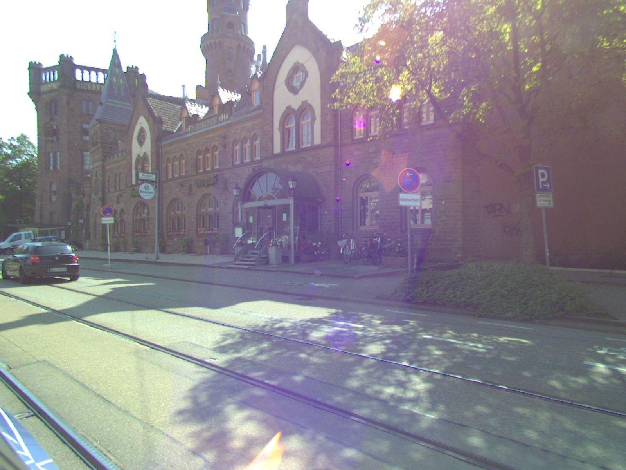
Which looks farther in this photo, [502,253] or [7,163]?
[7,163]

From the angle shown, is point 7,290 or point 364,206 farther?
point 364,206

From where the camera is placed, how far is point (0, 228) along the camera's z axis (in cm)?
7132

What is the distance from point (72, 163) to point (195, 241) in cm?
3286

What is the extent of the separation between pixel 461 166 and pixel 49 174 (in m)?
53.1

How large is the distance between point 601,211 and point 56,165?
56.9m

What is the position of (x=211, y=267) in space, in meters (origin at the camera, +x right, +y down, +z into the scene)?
(-4.72, 1.48, 18.39)

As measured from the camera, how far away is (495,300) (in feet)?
25.4

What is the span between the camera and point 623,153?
18152mm

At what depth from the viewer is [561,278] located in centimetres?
761

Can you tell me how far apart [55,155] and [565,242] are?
56379 millimetres

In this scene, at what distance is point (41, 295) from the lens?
36.3 feet

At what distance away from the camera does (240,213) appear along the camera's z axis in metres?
23.8

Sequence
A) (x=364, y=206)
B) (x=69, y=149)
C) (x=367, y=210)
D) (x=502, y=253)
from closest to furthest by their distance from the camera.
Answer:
(x=502, y=253)
(x=367, y=210)
(x=364, y=206)
(x=69, y=149)

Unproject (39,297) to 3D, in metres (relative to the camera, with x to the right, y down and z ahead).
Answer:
(-7.45, 1.64, 10.84)

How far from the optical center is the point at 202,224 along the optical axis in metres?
26.9

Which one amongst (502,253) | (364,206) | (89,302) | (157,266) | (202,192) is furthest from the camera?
(202,192)

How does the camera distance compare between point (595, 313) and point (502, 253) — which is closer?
point (595, 313)

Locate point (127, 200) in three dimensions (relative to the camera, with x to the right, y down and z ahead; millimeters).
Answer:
(-15228, -2783, 32555)

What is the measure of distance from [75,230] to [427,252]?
143ft

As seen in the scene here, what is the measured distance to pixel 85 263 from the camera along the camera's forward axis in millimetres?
13934

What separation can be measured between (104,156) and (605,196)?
38.4 meters

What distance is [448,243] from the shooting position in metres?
14.8
